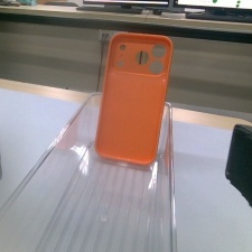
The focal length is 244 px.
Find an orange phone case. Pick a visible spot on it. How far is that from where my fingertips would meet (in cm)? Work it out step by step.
Where the fingertips would meet: at (110, 131), depth ≈ 11.2 cm
Orange phone case: at (132, 97), depth ≈ 29.6 cm
Ahead = object depth - fingertip depth = 29.6 - 11.2 = 18.4 cm
Right of the fingertips ≈ 4.1 cm
Down from the fingertips ≈ -3.0 cm
Distance = √(ahead² + right² + down²) = √(18.4² + 4.1² + (-3.0)²) = 19.1 cm
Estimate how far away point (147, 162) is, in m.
0.290
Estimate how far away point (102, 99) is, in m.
0.301
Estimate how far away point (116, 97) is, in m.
0.301
